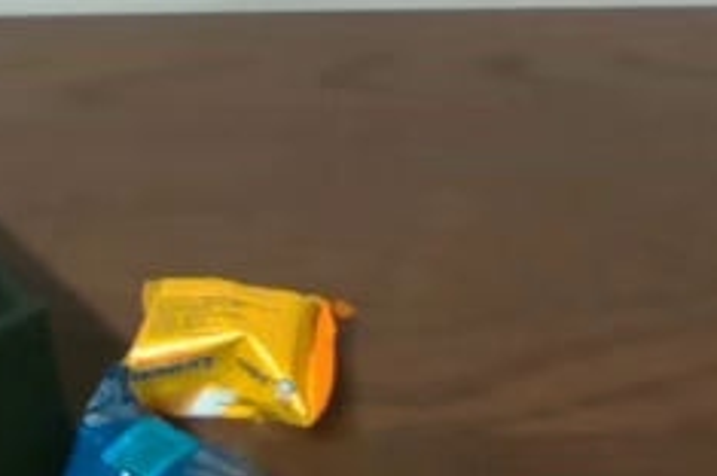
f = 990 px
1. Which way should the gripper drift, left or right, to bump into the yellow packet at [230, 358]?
Left
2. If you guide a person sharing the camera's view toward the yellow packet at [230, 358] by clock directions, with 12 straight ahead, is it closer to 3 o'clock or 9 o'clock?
9 o'clock
